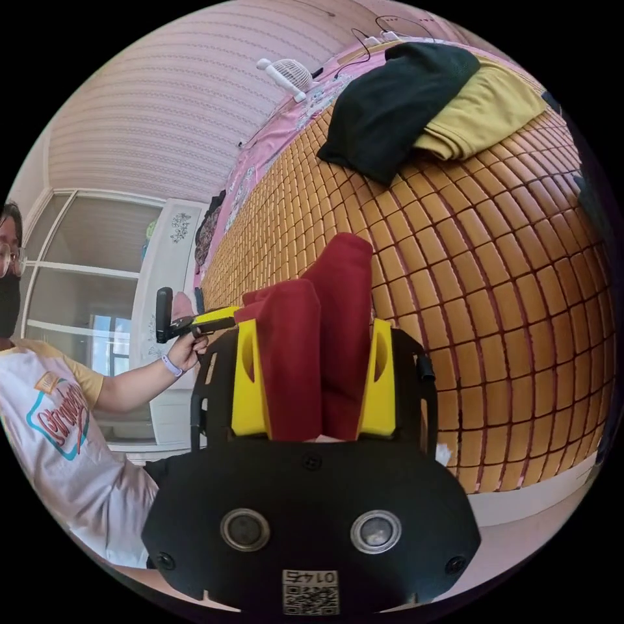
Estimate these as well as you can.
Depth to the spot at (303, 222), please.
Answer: 32.5 centimeters
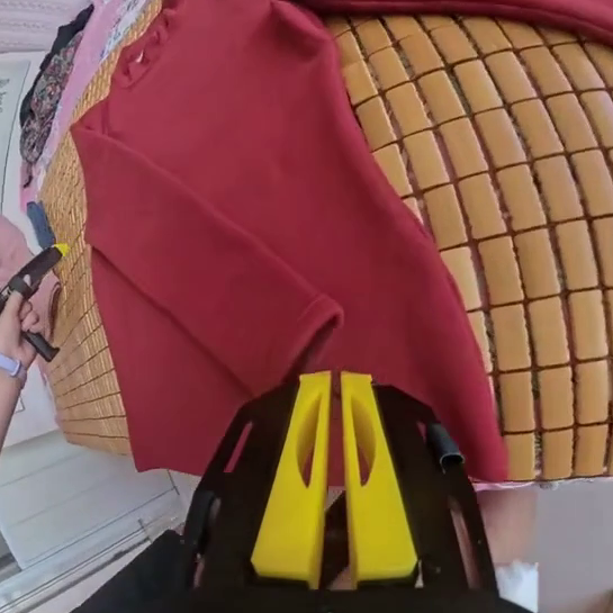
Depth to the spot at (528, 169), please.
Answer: 15.0 centimeters
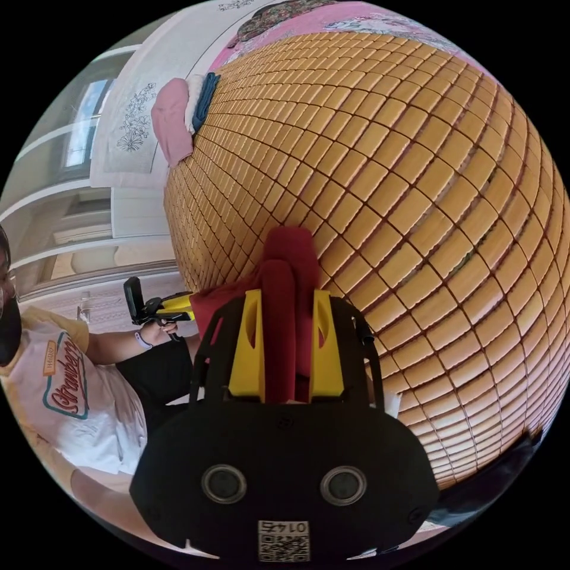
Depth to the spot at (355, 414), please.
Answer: 4.4 centimeters
